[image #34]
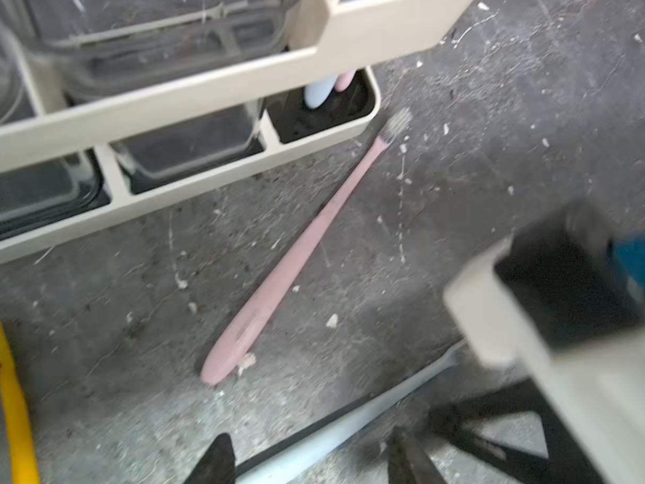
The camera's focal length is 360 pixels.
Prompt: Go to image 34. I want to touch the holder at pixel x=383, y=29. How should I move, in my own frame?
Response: Right by 23mm, up by 97mm, forward by 71mm.

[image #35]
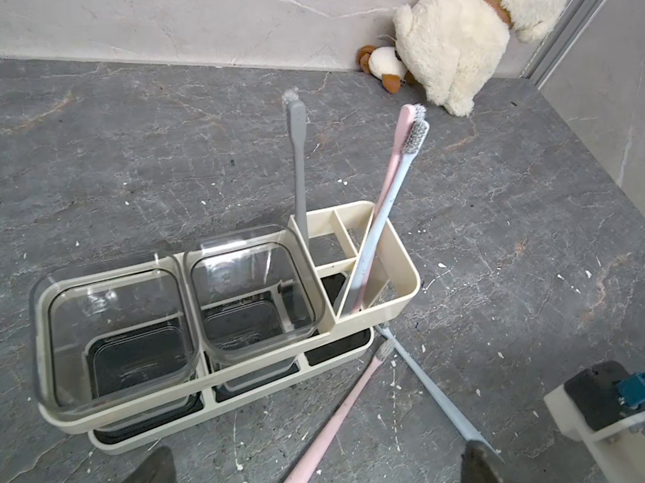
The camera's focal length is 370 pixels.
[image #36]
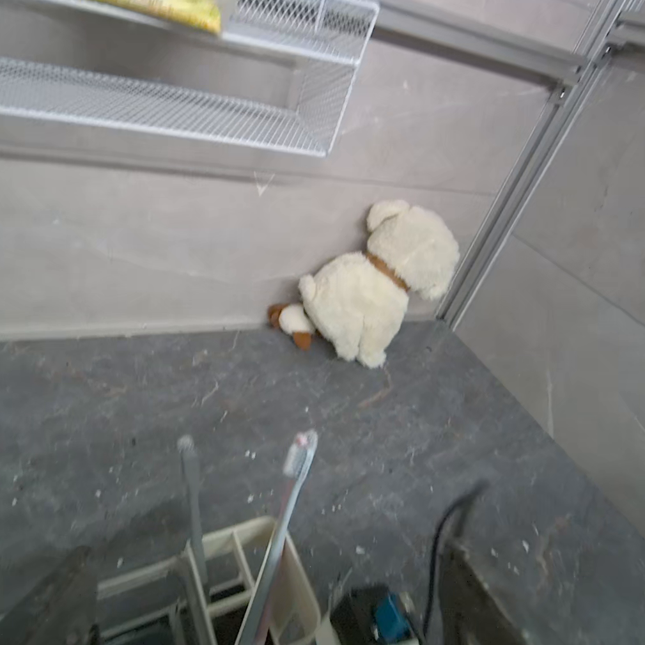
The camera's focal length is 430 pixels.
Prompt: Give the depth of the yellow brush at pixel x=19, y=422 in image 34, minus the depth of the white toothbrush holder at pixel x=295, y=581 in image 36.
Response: -153mm.

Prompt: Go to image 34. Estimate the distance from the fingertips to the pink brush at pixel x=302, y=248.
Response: 120mm.

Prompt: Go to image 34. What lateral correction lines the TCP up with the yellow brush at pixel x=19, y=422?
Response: Left by 128mm.

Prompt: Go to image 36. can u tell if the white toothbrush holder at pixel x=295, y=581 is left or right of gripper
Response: Right.

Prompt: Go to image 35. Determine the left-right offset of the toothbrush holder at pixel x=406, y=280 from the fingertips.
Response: Right by 63mm.

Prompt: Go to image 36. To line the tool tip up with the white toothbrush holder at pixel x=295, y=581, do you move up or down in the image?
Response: Down.

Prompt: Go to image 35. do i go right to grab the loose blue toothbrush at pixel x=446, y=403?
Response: Yes.

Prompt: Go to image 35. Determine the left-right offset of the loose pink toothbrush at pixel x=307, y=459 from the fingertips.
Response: Left by 10mm.

